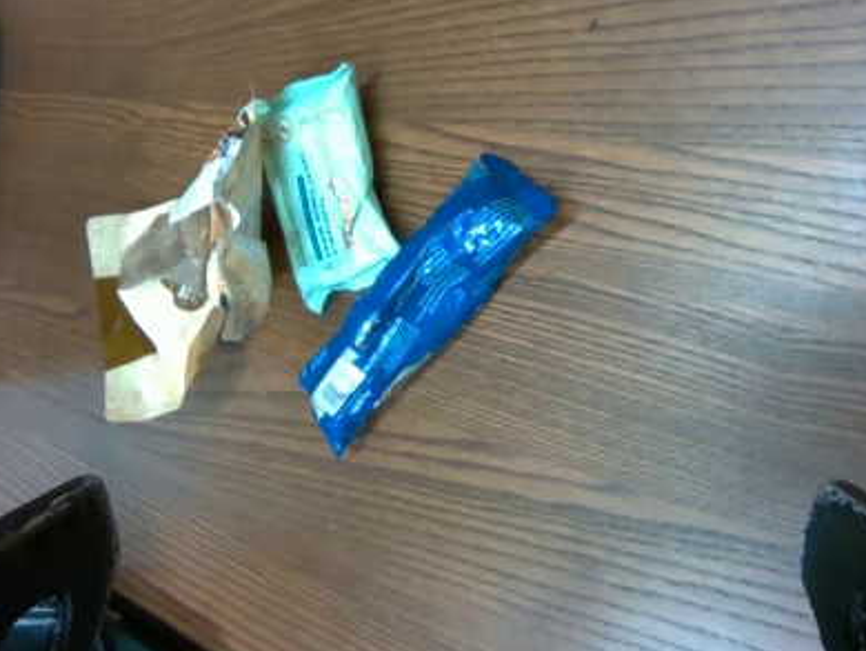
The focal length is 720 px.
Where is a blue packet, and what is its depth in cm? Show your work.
Pixel: (434, 287)
Edges: (383, 272), (454, 333)
Size in the image = sqrt((454 - 383)^2 + (333 - 272)^2) = 94 px
Physical size ≈ 4.7 cm
Distance from the camera = focal length * physical size / size in the image = 720 * 4.7 / 94 = 36.0 cm
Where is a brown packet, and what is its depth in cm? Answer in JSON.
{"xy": [178, 254], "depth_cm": 41.7}
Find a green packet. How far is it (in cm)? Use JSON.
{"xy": [340, 238], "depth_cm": 40.1}
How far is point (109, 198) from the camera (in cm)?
54.5
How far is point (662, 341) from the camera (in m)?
0.336
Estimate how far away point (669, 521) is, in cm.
33.4
